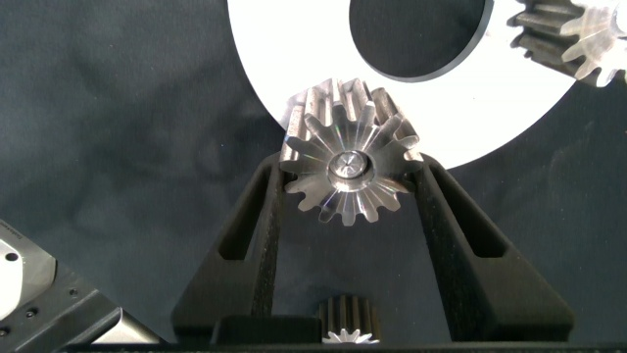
Of the spot at pixel (x=163, y=72) and the spot at pixel (x=479, y=267), is the latter farther from the camera?
Nope.
The spot at pixel (x=576, y=299) vs the spot at pixel (x=187, y=297): how much deeper into the scene is the first in inches? A rough figure will do.
About 5 inches.
Can you tell how far the spot at pixel (x=556, y=156) is from the camera in inches? A rough figure will do.
About 6 inches.
Is it the spot at pixel (x=511, y=33) or the spot at pixel (x=216, y=312) that's closer to the camera?
The spot at pixel (x=216, y=312).
Give the 3D distance separating the spot at pixel (x=511, y=33) and the spot at pixel (x=187, y=297). Report lengths in inches. A rough figure will do.
About 5 inches.
